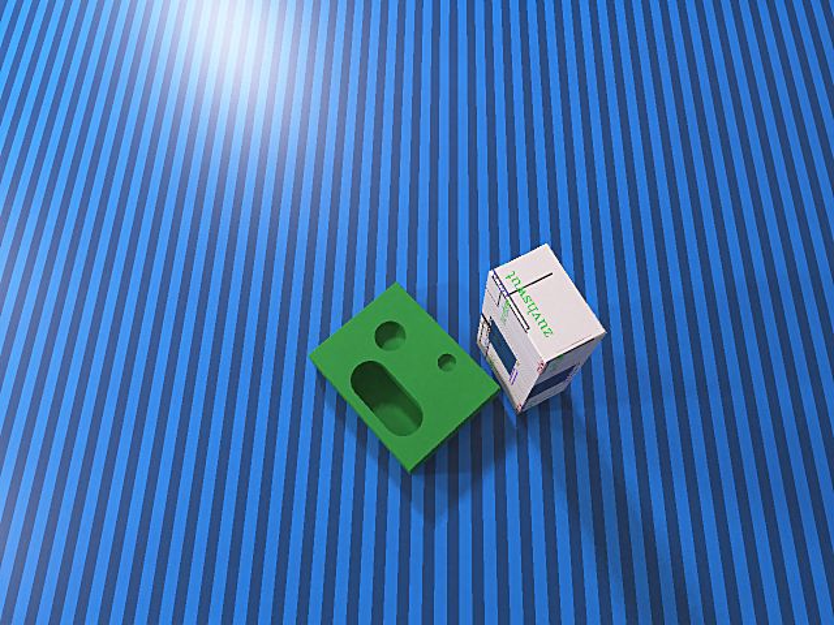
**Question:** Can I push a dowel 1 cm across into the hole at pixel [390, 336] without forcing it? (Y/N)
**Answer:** Y

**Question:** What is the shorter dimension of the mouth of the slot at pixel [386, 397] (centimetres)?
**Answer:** about 3 cm

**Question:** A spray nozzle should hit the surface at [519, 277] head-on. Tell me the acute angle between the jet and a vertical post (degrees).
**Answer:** about 0 deg

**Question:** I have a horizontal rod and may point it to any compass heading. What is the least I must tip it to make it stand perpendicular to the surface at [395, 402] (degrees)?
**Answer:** about 90 deg

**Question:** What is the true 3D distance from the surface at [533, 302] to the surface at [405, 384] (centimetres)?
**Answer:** about 13 cm

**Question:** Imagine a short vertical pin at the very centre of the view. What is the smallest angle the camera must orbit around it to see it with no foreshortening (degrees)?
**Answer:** about 69 deg

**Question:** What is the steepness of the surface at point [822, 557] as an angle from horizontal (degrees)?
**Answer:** about 0 deg

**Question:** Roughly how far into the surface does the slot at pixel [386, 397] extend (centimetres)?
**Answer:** about 2 cm

